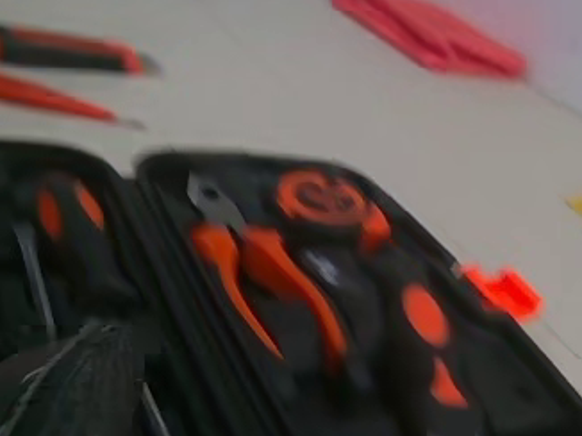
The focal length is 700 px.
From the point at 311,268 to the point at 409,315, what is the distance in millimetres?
51

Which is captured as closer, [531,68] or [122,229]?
[122,229]

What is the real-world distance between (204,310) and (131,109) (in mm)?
231

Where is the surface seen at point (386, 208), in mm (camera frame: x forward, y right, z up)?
(386, 51, 5)

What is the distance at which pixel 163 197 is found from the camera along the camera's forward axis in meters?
0.333

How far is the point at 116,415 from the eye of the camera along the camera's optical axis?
9.0cm

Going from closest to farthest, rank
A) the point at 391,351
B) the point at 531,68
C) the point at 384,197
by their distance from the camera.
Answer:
1. the point at 391,351
2. the point at 384,197
3. the point at 531,68

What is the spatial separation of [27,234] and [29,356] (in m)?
0.230

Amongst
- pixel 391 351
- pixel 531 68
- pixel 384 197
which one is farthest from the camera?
pixel 531 68

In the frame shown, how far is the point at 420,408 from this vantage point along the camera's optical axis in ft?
0.848

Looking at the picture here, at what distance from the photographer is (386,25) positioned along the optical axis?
0.827 m

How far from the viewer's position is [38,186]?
32.6 centimetres

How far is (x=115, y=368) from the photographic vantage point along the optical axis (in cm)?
9.1

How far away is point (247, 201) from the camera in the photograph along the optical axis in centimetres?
36.8

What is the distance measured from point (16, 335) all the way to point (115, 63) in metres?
0.303

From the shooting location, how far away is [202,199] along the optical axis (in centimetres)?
35.3

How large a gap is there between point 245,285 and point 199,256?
0.93 inches

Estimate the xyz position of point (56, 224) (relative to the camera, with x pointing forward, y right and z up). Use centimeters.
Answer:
(30.1, -9.6, -0.3)

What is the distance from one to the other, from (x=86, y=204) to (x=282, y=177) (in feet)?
0.365

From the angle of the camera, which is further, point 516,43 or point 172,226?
point 516,43

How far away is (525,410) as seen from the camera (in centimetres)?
28.2

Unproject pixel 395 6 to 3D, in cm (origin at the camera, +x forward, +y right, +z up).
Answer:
(85.2, 12.3, 24.6)
